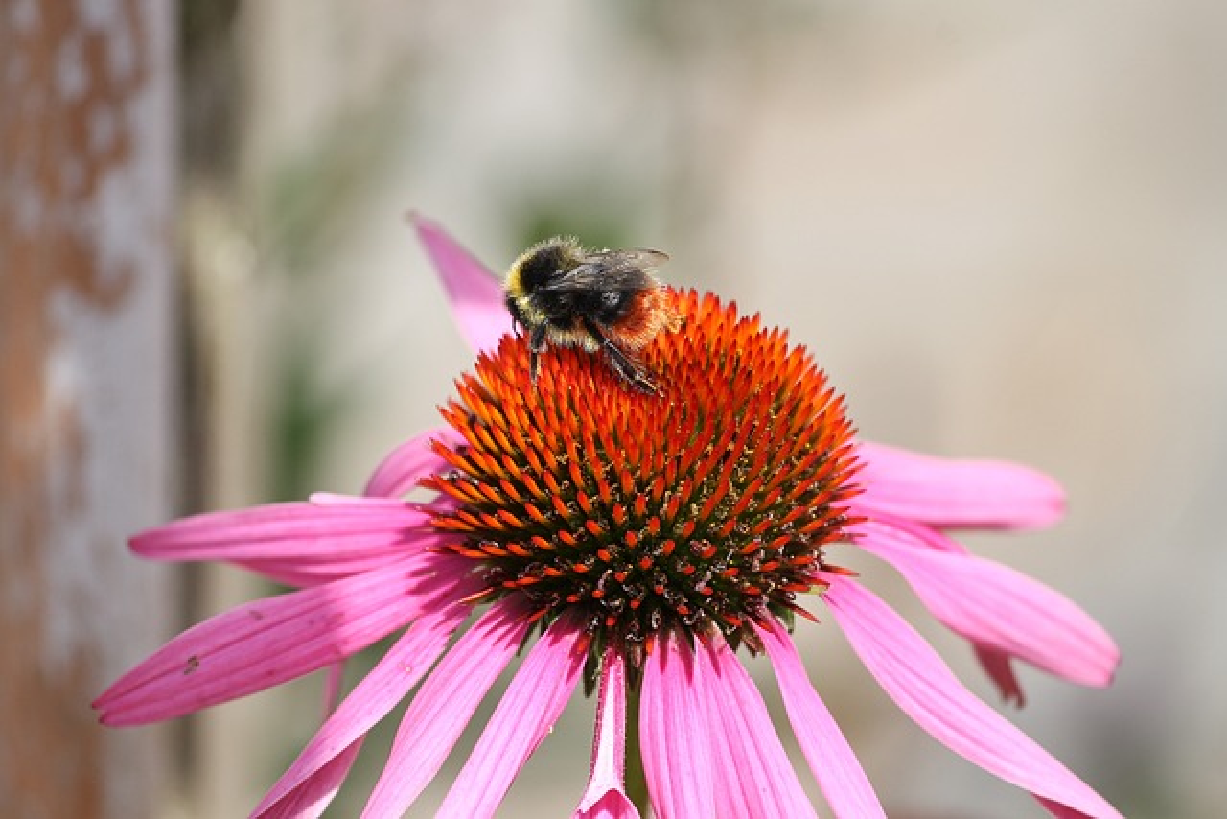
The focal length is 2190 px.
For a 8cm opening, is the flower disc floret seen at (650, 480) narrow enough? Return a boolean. True
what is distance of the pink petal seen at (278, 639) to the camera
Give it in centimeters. 17.0
